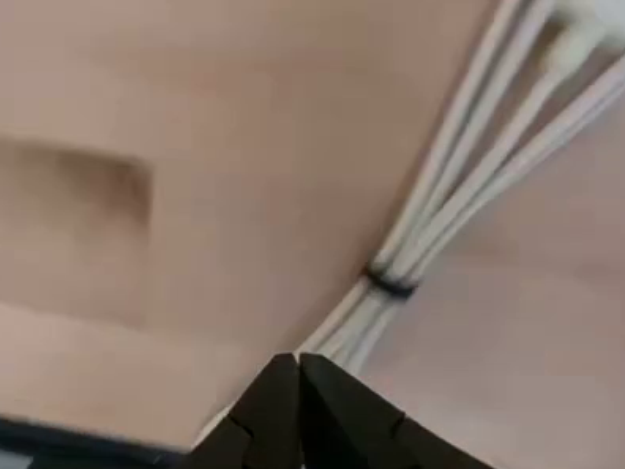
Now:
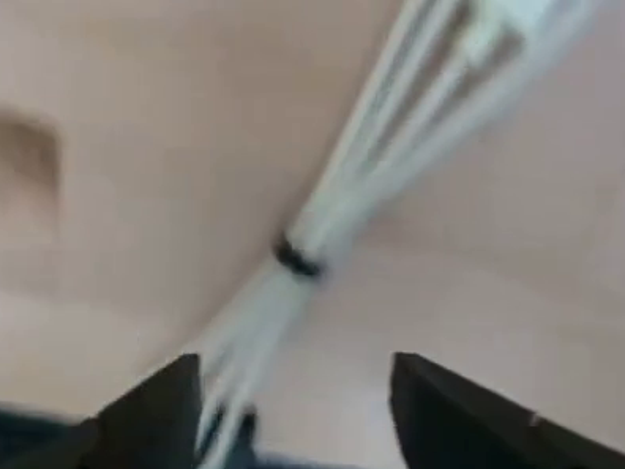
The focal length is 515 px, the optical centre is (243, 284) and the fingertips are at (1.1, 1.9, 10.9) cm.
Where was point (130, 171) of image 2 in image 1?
[216, 201]
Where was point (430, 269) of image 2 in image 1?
[519, 280]
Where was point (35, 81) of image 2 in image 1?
[129, 124]
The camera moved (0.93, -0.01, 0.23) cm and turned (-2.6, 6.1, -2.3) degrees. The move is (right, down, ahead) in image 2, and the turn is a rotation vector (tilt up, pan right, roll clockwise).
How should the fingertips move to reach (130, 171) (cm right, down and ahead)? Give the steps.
Same point in image 1: (216, 201)
Lens distortion: small
With the camera's turn undone = (216, 201) rotated by (2.6, -6.1, 2.3) degrees = (164, 174)
Shift in x = 164 − 130 = 34 px
Pixels from centre = 164 − 243 = -79 px
Depth = (focal length × move right − pixels from centre × move ahead) ÷ shift = (515 × 0.93 − (-79) × 0.23) ÷ 34 = (478.95 − (-18.17)) ÷ 34 = 497.12 ÷ 34 = 14.6 cm
Right of the camera = (x − centre x) × depth ÷ focal length = (130 − 243) × 14.6 ÷ 515 = -3.2 cm
Down from the camera = (y − centre y) × depth ÷ focal length = (171 − 284) × 14.6 ÷ 515 = -3.2 cm
Offset = (right, down, depth) − fingertips = (-3.2, -3.2, 14.6) − (1.1, 1.9, 10.9) = (-4.3, -5.1, 3.7) cm
Between the fingers? no
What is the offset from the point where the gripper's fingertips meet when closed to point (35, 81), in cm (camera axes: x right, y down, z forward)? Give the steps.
Same point in image 1: (129, 124)
Lens distortion: small
With the camera's turn undone = (129, 124) rotated by (2.6, -6.1, 2.3) degrees = (75, 87)
Shift in x = 75 − 35 = 40 px
Pixels from centre = 75 − 243 = -168 px
Depth = (focal length × move right − pixels from centre × move ahead) ÷ shift = (515 × 0.93 − (-168) × 0.23) ÷ 40 = (478.95 − (-38.64)) ÷ 40 = 517.59 ÷ 40 = 12.9 cm
Right of the camera = (x − centre x) × depth ÷ focal length = (35 − 243) × 12.9 ÷ 515 = -5.2 cm
Down from the camera = (y − centre y) × depth ÷ focal length = (81 − 284) × 12.9 ÷ 515 = -5.1 cm
Offset = (right, down, depth) − fingertips = (-5.2, -5.1, 12.9) − (1.1, 1.9, 10.9) = (-6.3, -7.0, 2.0) cm
Between the fingers? no
